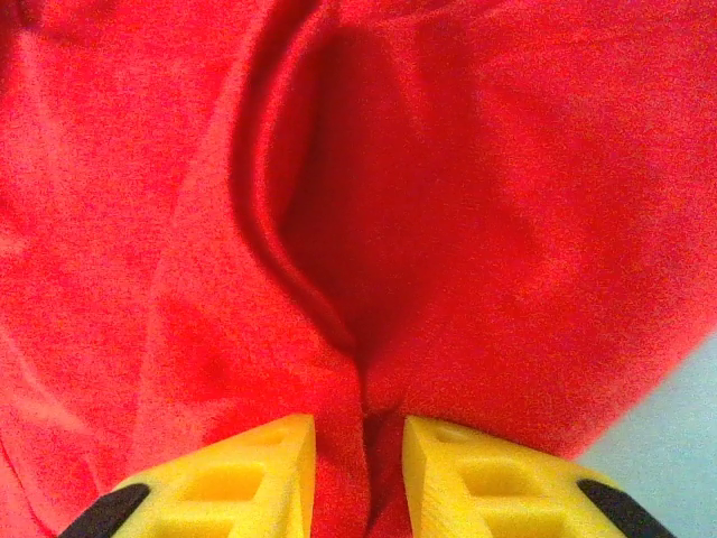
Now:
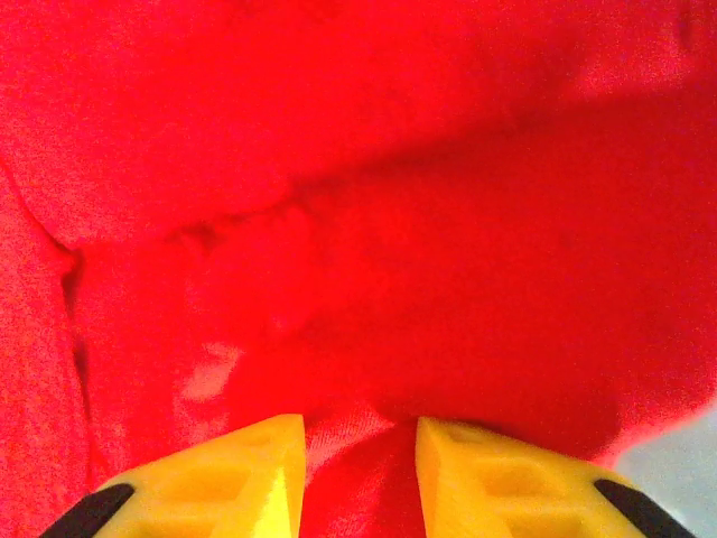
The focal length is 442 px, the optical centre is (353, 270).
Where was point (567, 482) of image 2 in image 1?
on the gripper
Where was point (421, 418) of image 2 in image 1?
on the gripper
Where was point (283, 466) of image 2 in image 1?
on the gripper
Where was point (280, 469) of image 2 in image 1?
on the gripper
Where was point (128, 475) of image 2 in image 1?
on the gripper
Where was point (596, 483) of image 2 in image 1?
on the gripper
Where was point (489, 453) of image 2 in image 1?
on the gripper
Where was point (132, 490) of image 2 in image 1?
on the gripper
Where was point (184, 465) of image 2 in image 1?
on the gripper
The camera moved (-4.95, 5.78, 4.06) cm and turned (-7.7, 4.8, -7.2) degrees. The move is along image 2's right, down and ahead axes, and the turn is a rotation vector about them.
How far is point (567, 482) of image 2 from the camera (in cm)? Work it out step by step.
In image 1: it moves with the camera, so can't triangulate
Estimated depth ≈ 6.2 cm
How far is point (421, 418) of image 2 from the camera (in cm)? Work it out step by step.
In image 1: it moves with the camera, so can't triangulate
Estimated depth ≈ 8.6 cm
